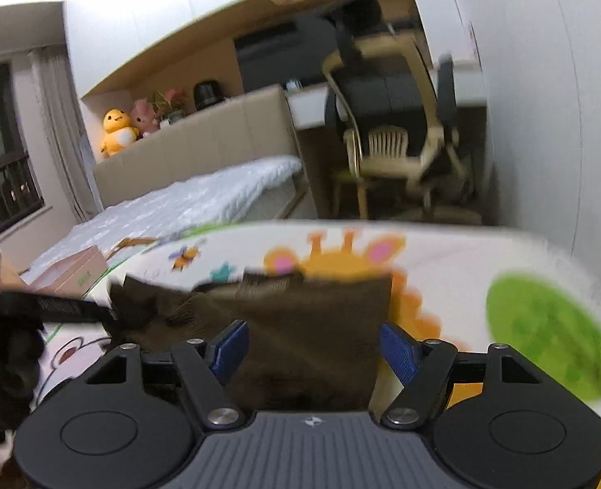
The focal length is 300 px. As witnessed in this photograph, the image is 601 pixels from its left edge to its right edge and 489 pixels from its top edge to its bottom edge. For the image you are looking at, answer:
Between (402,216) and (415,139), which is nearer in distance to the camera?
(415,139)

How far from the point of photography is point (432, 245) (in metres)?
0.323

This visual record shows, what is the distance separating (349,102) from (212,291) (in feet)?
3.630

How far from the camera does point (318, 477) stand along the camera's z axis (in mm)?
39

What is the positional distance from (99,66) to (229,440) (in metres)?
2.297

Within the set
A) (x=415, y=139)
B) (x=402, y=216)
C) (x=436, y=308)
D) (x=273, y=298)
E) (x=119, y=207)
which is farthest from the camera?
(x=119, y=207)

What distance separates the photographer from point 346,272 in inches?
12.77

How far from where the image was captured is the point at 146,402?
5.6cm

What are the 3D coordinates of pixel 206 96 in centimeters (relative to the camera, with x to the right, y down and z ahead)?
(-61.7, -96.8, 176.9)

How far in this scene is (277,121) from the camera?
51.73 inches

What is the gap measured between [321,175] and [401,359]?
158.2 centimetres

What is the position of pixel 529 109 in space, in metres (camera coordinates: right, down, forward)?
(0.723, -0.446, 0.706)

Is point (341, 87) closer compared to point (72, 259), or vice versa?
point (72, 259)

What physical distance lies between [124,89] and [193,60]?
67.2 centimetres

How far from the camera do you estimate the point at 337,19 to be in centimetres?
85.4

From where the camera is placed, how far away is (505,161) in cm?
104.8

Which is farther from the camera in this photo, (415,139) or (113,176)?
(113,176)

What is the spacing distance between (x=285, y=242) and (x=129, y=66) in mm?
1903

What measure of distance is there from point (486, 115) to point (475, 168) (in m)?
0.330

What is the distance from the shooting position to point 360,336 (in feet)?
0.731

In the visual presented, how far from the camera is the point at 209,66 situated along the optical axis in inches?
68.06

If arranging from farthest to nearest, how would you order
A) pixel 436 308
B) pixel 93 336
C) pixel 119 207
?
1. pixel 119 207
2. pixel 93 336
3. pixel 436 308

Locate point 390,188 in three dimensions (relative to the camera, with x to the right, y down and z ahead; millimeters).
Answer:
(371, -236, 1225)
